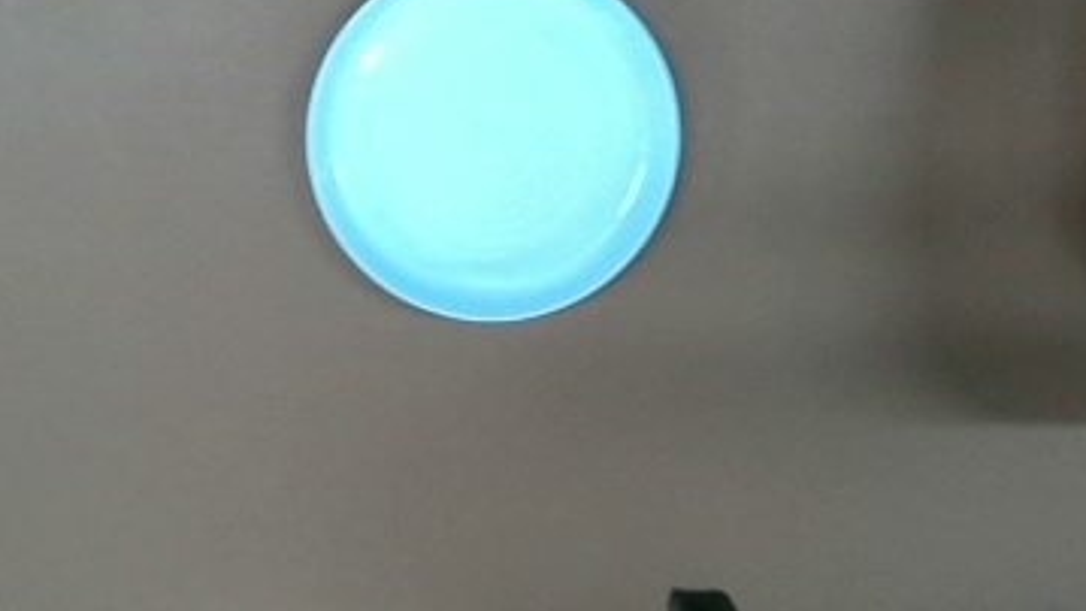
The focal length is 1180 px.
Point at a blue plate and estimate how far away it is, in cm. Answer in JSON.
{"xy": [494, 107], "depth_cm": 59.9}
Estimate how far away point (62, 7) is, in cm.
60.9
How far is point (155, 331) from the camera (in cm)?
62.6
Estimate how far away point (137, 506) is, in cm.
63.7
